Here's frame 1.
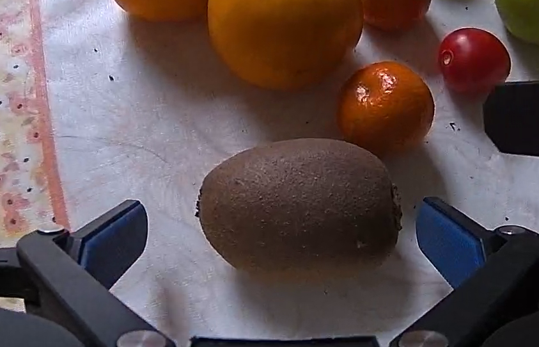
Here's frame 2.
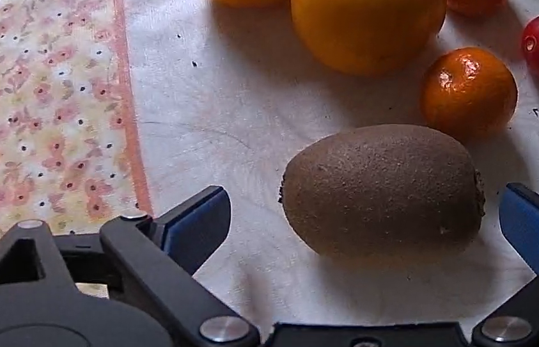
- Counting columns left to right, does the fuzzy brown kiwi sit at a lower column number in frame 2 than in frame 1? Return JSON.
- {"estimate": "no"}
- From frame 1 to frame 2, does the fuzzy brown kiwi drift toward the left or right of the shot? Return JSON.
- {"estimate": "right"}
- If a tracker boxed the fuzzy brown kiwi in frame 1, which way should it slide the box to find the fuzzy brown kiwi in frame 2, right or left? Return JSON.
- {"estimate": "right"}
